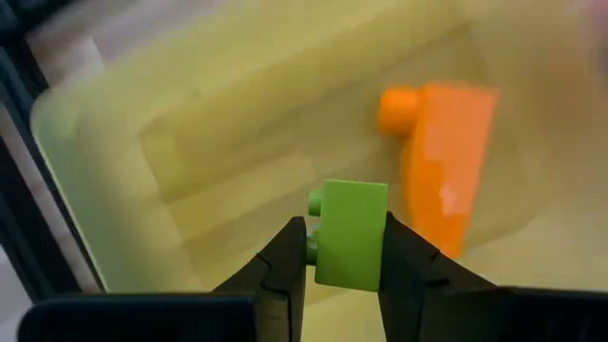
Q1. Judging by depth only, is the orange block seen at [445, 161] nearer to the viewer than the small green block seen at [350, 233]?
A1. no

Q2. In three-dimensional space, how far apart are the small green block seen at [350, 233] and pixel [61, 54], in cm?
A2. about 25.1 cm

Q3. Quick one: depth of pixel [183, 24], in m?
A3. about 0.208 m

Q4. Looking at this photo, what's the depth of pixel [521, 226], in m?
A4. about 0.200 m

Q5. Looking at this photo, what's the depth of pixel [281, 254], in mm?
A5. about 75 mm

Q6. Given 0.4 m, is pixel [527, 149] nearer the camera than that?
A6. yes

